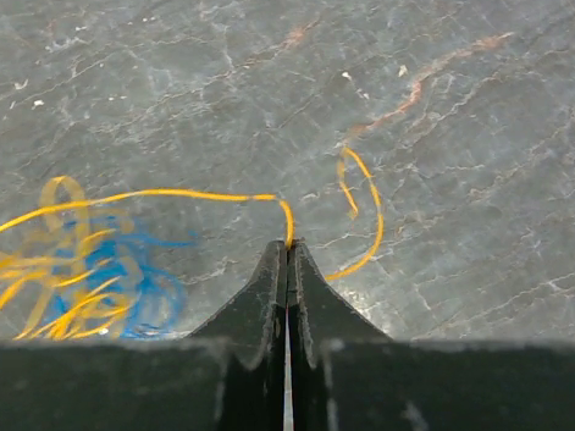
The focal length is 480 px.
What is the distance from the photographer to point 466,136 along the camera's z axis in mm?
389

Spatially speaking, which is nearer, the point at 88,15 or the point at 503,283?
the point at 503,283

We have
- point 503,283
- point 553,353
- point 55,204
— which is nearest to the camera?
point 553,353

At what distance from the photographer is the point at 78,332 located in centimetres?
38.3

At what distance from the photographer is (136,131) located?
0.403 metres

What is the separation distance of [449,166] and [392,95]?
7.6 centimetres

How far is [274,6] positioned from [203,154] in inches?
5.72

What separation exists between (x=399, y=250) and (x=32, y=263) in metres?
0.299

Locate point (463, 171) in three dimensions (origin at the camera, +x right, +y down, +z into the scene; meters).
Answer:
(0.143, -0.036, 0.385)

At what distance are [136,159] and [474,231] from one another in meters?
0.283

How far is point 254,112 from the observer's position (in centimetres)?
40.0

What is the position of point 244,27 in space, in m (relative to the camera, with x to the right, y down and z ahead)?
(-0.037, -0.164, 0.410)

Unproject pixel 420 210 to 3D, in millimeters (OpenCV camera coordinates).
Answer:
(107, -4, 383)

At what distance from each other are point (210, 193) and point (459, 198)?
7.96 inches

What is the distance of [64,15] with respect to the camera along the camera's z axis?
42.0cm

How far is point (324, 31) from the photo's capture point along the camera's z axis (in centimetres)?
40.7

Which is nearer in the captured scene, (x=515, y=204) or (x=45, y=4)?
(x=515, y=204)

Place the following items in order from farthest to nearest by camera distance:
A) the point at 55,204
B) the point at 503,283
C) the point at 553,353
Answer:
the point at 55,204
the point at 503,283
the point at 553,353

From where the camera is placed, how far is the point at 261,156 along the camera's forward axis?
0.395 metres

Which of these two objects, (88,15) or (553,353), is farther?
(88,15)

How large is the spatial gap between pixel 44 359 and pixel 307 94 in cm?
38.4

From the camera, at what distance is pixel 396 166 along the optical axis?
388 mm

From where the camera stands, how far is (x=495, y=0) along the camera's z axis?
1.323ft
